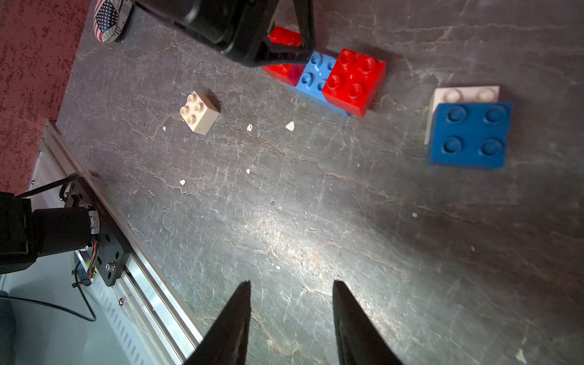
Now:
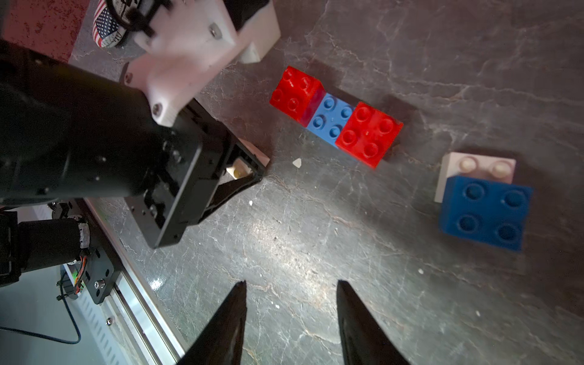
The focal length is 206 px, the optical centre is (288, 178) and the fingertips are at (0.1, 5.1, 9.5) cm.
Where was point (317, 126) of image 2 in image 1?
[305, 82]
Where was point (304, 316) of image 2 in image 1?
[303, 273]
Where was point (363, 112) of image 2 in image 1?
[345, 55]
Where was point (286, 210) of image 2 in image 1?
[281, 173]
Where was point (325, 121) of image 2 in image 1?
[313, 77]
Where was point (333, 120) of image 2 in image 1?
[320, 75]
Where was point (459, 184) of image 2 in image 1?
[442, 111]
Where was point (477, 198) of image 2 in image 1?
[459, 120]
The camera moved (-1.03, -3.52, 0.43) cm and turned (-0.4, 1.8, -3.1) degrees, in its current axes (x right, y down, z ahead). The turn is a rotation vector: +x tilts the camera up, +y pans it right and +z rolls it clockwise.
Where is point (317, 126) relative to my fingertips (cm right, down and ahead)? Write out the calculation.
Same point in image 1: (305, 82)
Lens distortion: small, but non-square pixels can throw off triangulation
Depth: about 16.6 cm
Right of the camera: about 2.4 cm
Down from the camera: about -3.9 cm
From the fingertips = (right, down, depth) - fingertips = (2.4, -3.9, 16.6) - (0.1, 5.1, 9.5) = (2.3, -9.0, 7.1) cm
If I closed now, would that point be between the fingertips? no
